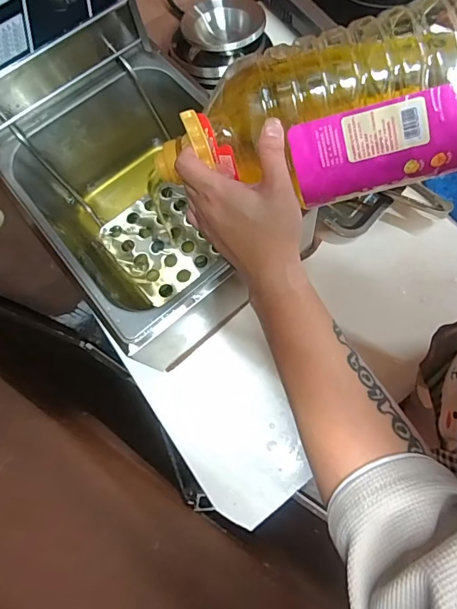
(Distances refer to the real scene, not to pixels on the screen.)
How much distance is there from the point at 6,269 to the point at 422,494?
102.0cm

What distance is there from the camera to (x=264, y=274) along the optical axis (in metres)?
0.329

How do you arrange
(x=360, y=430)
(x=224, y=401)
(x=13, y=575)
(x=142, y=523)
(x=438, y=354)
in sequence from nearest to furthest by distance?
1. (x=13, y=575)
2. (x=360, y=430)
3. (x=142, y=523)
4. (x=438, y=354)
5. (x=224, y=401)

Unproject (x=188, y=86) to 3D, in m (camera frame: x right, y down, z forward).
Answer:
(-0.050, -0.295, 0.539)

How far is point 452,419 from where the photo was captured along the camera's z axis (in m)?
0.414

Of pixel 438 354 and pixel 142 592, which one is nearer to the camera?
pixel 142 592

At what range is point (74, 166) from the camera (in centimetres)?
62.5

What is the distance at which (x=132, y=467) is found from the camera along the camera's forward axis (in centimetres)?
56.4

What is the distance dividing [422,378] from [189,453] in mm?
310

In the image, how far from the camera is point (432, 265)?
0.598 metres

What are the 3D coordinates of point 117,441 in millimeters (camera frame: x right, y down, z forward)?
(-149, 184, 622)

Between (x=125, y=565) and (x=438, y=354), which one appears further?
(x=438, y=354)

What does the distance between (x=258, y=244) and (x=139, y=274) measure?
31.8 centimetres

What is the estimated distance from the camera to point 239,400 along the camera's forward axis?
0.584m

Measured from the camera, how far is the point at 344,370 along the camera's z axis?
32.0 cm

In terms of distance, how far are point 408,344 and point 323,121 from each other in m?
0.367

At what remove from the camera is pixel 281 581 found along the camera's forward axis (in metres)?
0.512

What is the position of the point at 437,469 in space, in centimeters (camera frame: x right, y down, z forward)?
(14.6, 11.1, 28.9)

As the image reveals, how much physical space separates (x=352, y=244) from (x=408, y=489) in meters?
0.412

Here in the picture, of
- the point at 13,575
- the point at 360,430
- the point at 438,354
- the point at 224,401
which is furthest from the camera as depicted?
the point at 224,401

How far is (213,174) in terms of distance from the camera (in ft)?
1.119

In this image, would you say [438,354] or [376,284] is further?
[376,284]

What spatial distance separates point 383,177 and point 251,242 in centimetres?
13.4
